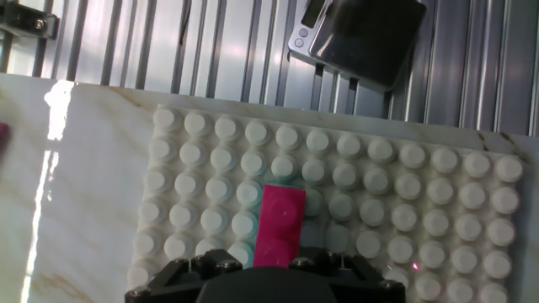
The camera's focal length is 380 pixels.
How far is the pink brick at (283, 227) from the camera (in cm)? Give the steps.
True size ≈ 3.0 cm
Opposite edges: (258, 224), (301, 230)
Size in the image = √((301 − 258)² + (230 − 224)²) = 43 px
Depth = focal length × true size / size in the image = 380 × 3.0 / 43 = 26.5 cm
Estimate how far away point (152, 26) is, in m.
0.440
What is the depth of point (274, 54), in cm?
43.7
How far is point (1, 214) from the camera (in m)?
0.425
